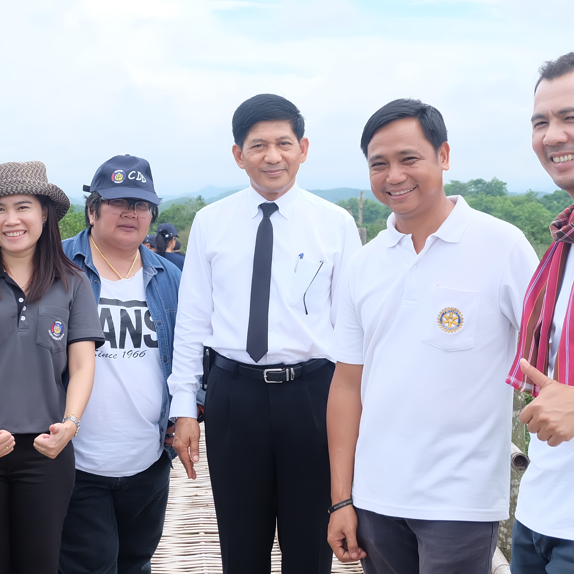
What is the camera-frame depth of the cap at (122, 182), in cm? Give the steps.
Edges: (84, 190), (159, 197)
Actual size across the line of sight ≈ 19.6 cm
Size in pixels = √((159 - 84)² + (197 - 190)²) = 75 px
Focal length ≈ 1260 px
Distance = focal length · actual size / size in pixels = 1260 · 19.6 / 75 = 329.3 cm
